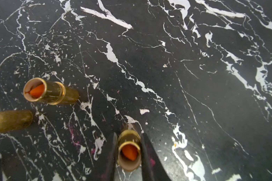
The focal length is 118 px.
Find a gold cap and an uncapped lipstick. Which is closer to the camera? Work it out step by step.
Gold cap: at (6, 121), depth ≈ 10.7 cm
Uncapped lipstick: at (129, 149), depth ≈ 8.2 cm
Compare the depths: 8.2 < 10.7
Closer to the camera: uncapped lipstick
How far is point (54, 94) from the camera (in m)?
0.096
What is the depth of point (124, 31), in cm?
16.1
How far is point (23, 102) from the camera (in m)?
0.137
